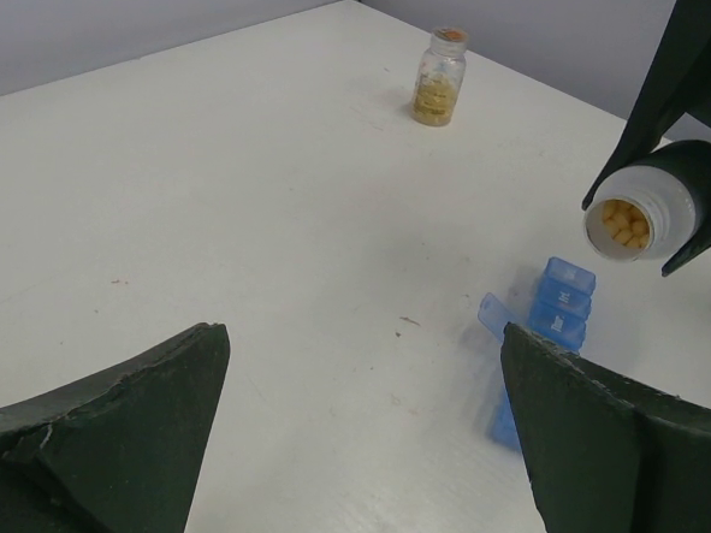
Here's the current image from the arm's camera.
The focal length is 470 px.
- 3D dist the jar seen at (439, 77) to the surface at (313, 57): 0.205 m
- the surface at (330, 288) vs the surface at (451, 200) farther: the surface at (451, 200)
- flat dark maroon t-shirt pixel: not in view
